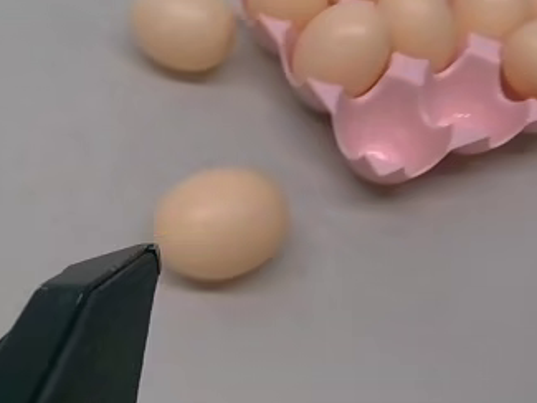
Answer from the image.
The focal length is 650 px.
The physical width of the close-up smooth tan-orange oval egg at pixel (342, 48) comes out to 38 millimetres.
